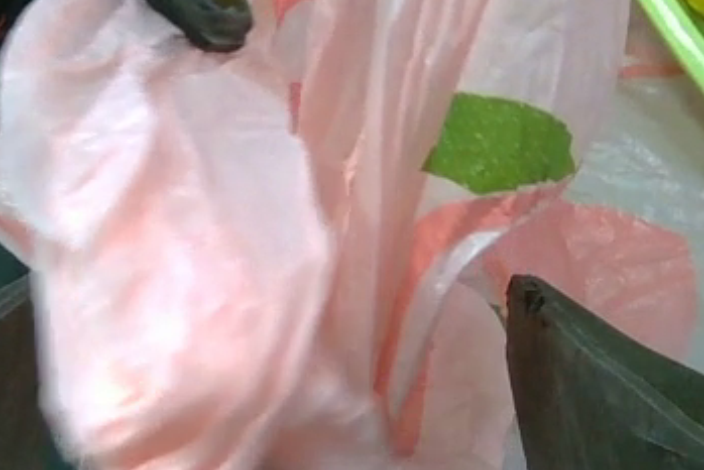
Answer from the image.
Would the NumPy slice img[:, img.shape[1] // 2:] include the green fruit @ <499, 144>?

Yes

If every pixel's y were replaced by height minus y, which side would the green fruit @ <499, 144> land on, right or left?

Right

